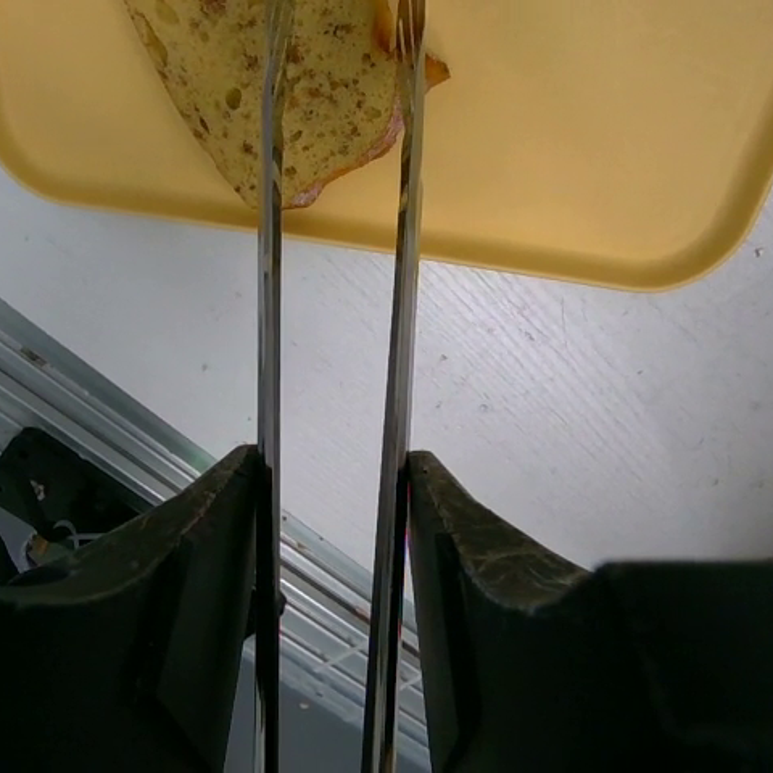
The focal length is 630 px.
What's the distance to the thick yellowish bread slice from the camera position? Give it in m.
0.216
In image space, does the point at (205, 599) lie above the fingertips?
no
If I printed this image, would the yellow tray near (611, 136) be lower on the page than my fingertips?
no
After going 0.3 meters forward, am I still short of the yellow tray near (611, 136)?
no
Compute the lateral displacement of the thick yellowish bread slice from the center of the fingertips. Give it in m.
left by 0.048
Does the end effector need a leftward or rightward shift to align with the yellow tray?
right
